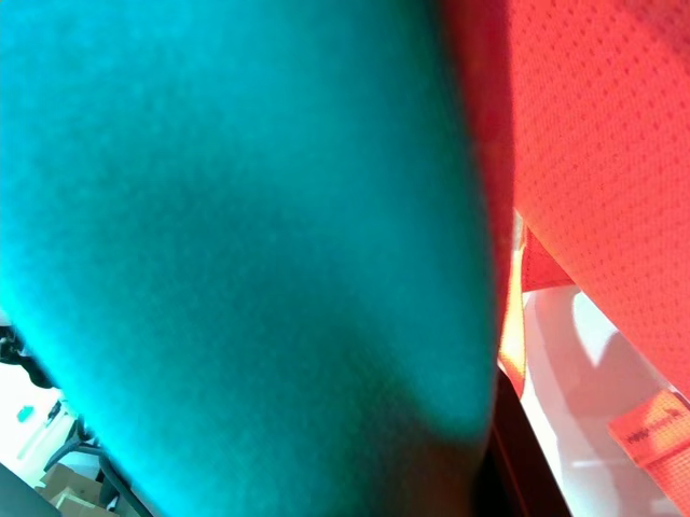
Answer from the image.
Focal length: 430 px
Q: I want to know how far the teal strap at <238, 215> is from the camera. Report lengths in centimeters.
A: 4.9 centimeters
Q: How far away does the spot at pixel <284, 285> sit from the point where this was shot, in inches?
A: 2.0 inches
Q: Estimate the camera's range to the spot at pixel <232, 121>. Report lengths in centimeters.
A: 4.7 centimeters
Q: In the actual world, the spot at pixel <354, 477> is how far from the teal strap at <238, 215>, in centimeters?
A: 3.9 centimeters
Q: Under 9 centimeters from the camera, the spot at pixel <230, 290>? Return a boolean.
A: true
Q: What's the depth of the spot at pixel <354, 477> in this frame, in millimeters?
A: 58 millimeters
